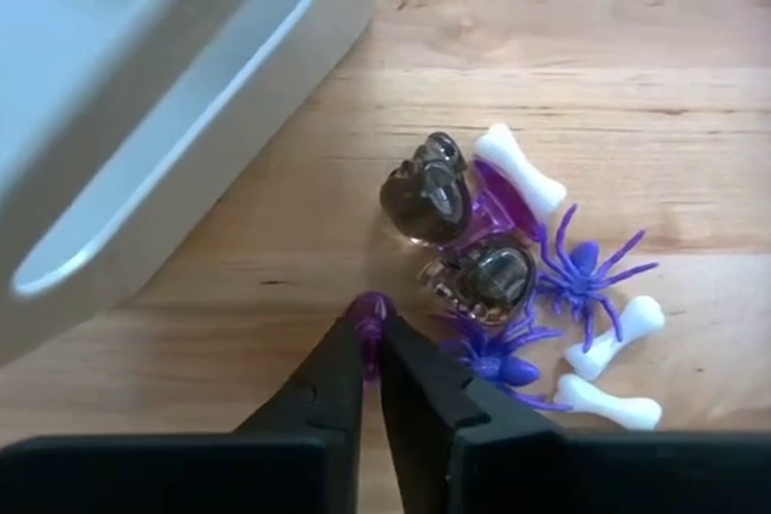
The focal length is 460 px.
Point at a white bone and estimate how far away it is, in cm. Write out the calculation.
Location: (641, 319)
Edges: (575, 369), (659, 304)
Apparent span = √((659 - 575)² + (369 - 304)²) = 106 px
Actual span ≈ 2.6 cm
Depth = focal length · actual span / apparent span = 460 · 2.6 / 106 = 11.3 cm
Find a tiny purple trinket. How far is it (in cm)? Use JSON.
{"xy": [574, 286], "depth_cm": 11.4}
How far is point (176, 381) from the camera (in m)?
0.119
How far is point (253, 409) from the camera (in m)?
0.119
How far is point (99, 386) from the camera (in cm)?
12.0
